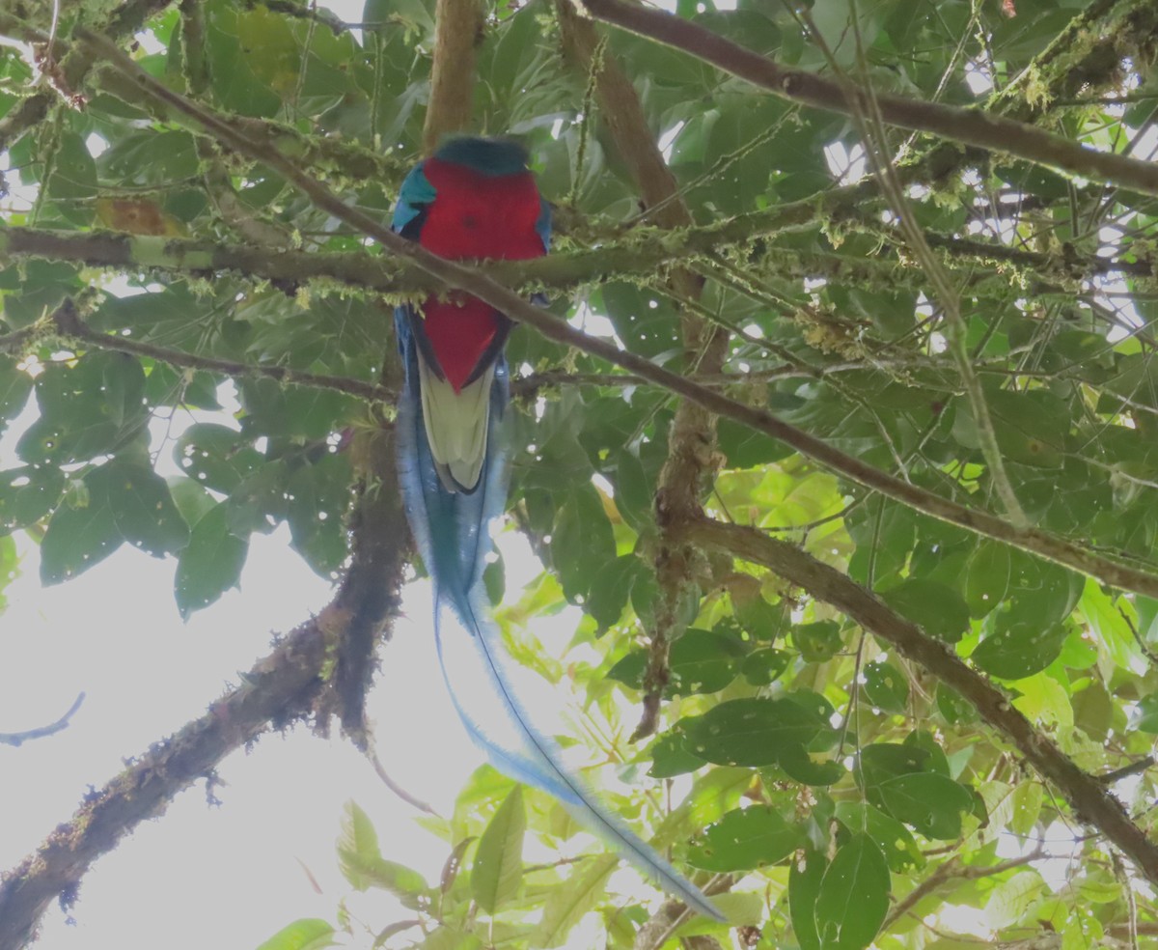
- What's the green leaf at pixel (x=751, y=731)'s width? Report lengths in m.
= 0.06
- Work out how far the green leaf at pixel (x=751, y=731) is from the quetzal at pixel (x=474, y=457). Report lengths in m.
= 0.41
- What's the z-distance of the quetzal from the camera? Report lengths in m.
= 1.46
